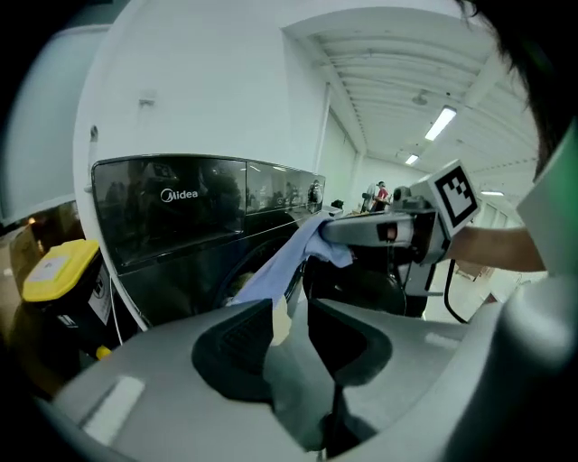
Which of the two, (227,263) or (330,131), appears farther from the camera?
(330,131)

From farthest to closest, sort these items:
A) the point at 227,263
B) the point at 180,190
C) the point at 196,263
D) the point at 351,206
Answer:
the point at 351,206
the point at 227,263
the point at 196,263
the point at 180,190

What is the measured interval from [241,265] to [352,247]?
21.8cm

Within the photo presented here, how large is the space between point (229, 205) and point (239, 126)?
1003 millimetres

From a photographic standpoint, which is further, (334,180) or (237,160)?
(334,180)

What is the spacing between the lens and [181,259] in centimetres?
16.2

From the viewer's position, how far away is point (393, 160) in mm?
3950

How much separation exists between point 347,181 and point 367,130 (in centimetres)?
174.1

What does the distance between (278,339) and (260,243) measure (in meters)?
0.501

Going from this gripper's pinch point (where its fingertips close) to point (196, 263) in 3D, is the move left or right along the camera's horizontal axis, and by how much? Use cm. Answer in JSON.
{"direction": "left", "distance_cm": 15.4}

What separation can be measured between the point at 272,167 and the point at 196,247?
0.621ft

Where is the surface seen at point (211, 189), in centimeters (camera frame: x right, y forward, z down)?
(-10.7, 16.7, -6.2)

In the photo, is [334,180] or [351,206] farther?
[351,206]

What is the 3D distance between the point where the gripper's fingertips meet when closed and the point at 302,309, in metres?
0.870

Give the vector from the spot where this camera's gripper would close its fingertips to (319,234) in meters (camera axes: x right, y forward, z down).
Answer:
(0.026, 0.049, -0.053)

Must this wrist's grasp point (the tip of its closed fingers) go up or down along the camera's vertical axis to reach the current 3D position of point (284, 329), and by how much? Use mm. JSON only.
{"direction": "down", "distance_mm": 381}

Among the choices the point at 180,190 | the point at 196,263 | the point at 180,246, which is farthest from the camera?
the point at 196,263

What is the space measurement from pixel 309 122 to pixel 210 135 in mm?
1316

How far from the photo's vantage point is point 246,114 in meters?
0.798

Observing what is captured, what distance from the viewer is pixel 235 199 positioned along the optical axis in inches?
7.95

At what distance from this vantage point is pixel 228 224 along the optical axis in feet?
0.684

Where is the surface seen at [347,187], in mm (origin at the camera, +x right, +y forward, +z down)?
(2025, 4508, -1675)

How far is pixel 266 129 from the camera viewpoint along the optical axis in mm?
1009

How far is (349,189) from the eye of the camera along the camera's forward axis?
471.9 centimetres

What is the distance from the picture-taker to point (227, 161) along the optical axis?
0.553 feet

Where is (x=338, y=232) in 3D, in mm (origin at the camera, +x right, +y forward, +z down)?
(54, 148, -2)

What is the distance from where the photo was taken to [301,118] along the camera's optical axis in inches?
50.66
